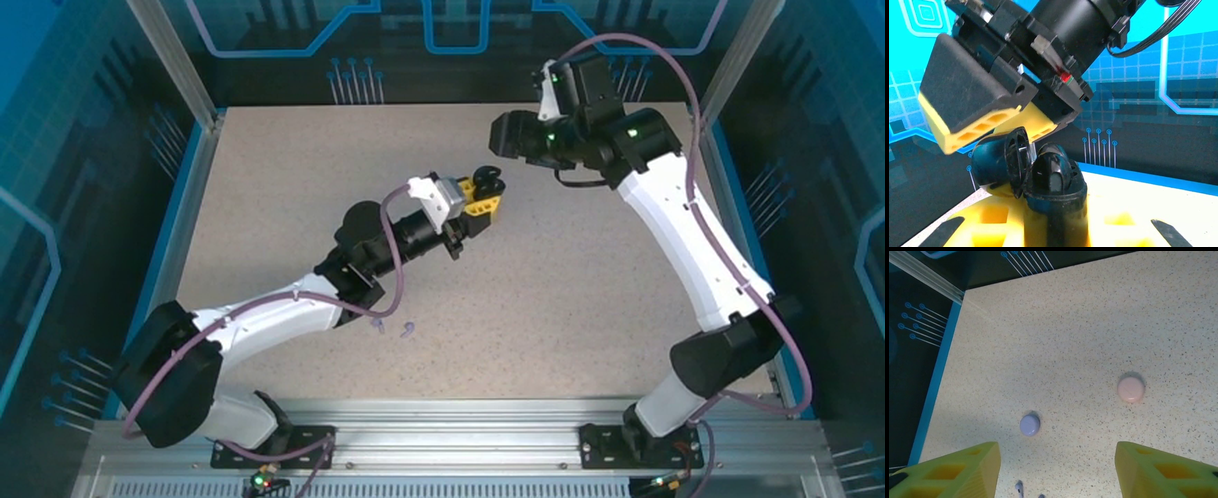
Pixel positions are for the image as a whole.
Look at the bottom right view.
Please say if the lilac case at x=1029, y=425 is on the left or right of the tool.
Left for the lilac case at x=1029, y=425.

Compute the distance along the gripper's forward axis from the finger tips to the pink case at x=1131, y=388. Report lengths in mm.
Estimated 256 mm.

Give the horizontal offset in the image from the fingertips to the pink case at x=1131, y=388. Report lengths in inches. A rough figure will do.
Close to 6 in right.

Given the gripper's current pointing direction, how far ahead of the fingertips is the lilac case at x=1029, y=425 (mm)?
Roughly 292 mm.

